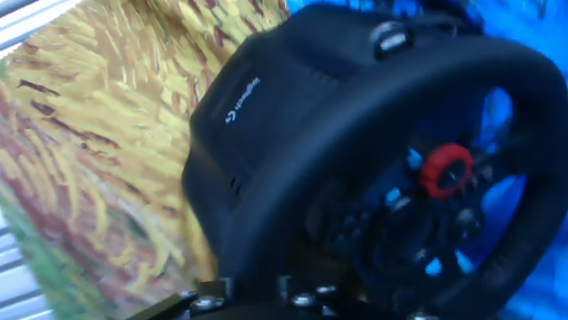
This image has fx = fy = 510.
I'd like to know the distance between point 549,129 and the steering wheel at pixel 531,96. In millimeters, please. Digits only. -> 40
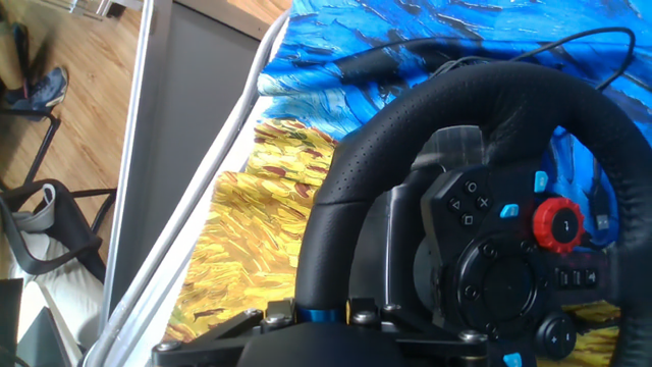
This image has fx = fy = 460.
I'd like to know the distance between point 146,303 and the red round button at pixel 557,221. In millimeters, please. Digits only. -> 604
